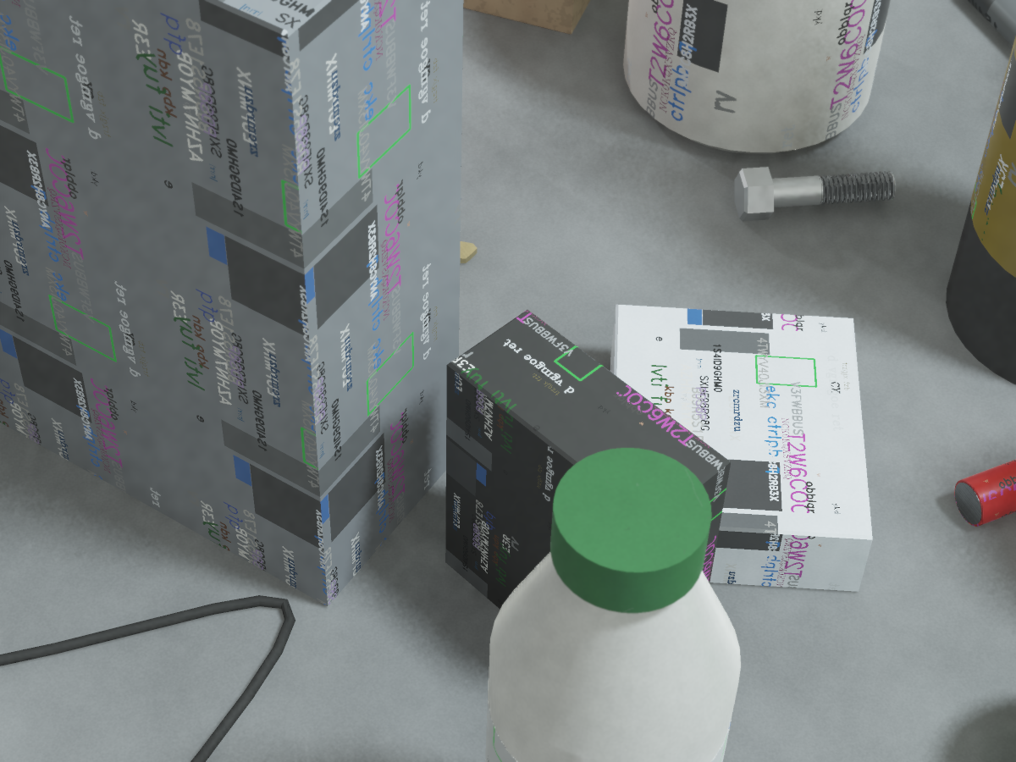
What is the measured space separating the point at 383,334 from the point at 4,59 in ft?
0.376

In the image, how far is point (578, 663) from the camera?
0.381 metres

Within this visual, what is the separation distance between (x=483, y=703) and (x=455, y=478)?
0.200 ft

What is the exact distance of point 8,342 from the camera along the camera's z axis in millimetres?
550

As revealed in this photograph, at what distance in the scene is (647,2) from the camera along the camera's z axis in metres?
0.654

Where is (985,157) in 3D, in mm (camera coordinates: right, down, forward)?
(143, -67, 587)

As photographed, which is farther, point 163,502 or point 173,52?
point 163,502

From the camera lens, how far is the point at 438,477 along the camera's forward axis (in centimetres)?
57.6

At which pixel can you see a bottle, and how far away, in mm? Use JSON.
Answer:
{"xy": [616, 626], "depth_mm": 375}

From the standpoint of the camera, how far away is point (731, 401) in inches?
22.28

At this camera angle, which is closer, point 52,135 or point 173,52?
point 173,52

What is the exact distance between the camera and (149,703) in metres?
0.522

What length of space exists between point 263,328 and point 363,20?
8.7 centimetres

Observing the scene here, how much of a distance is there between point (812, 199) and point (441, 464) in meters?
0.167

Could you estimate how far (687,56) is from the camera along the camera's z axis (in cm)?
65.0

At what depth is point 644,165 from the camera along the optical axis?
2.205 ft

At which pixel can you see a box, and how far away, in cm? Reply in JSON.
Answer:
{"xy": [767, 432], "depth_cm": 55.9}

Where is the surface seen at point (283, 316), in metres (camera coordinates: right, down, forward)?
(-0.053, -0.015, 0.463)

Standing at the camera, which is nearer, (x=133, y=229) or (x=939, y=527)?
(x=133, y=229)
